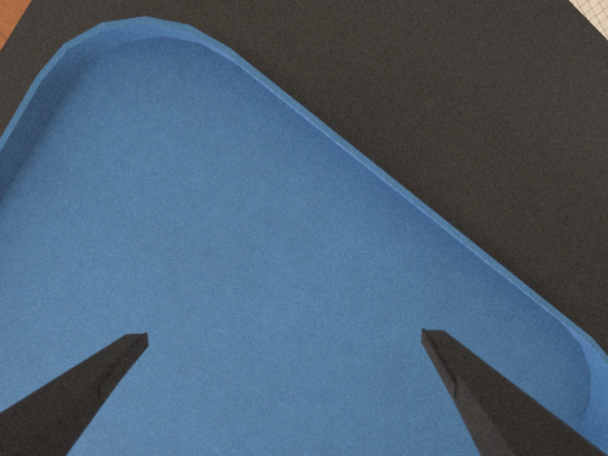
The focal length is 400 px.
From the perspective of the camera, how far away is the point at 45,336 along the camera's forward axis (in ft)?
0.577

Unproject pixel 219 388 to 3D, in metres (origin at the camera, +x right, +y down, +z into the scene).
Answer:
(-0.038, 0.073, 0.180)

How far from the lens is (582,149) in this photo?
0.158m

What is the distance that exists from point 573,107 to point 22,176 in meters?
0.221

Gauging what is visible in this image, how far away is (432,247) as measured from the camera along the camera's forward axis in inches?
6.46

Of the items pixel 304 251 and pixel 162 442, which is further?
pixel 162 442

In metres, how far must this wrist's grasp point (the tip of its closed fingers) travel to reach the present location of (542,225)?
0.120

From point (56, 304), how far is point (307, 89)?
0.463 ft

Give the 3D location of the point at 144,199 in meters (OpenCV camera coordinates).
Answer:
(-0.065, -0.012, 0.162)

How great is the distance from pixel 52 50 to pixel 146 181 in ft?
0.198

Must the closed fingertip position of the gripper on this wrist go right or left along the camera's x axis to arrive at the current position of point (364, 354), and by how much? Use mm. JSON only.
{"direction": "right", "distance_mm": 33}

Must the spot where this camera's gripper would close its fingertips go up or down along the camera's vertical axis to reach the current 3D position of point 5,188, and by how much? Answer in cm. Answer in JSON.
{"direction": "up", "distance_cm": 4.9}

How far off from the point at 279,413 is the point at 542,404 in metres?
0.119

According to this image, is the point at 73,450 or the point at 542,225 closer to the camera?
the point at 542,225

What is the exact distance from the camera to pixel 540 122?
0.511 feet

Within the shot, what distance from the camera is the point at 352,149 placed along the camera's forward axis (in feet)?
0.460

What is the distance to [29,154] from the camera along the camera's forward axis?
0.521 feet

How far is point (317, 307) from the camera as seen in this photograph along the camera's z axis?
0.171 metres

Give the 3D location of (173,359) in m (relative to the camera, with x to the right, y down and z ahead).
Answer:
(-0.058, 0.059, 0.177)

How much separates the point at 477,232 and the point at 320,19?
0.346 feet

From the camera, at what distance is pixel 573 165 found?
0.159m

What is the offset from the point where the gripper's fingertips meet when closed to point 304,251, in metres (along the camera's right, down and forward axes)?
(0.006, -0.023, 0.047)

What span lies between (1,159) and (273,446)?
165mm

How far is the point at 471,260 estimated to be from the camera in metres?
0.165

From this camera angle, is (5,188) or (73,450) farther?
(73,450)
